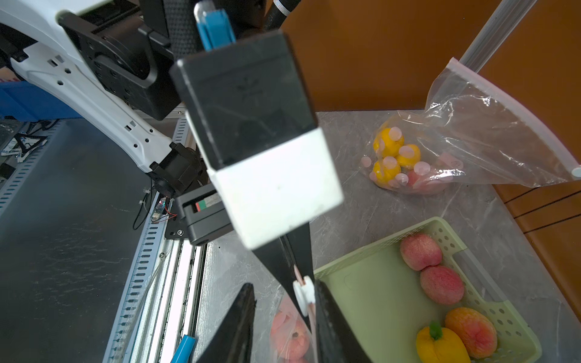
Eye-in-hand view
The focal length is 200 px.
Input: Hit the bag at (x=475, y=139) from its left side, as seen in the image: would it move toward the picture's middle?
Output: No.
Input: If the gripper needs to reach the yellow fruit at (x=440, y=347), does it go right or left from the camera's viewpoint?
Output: Right.
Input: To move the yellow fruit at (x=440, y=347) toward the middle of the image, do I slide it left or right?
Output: Left.
